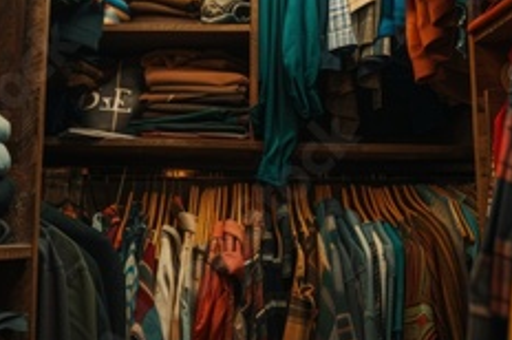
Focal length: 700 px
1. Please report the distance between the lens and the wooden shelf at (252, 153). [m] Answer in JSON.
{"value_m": 2.42}
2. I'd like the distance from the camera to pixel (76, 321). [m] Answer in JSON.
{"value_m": 1.72}
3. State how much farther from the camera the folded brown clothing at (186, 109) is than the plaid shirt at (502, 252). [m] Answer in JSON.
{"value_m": 1.41}
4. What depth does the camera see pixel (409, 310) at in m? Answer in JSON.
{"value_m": 2.08}
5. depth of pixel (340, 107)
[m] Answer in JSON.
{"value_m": 2.40}
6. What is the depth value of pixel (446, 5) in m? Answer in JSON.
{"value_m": 1.93}
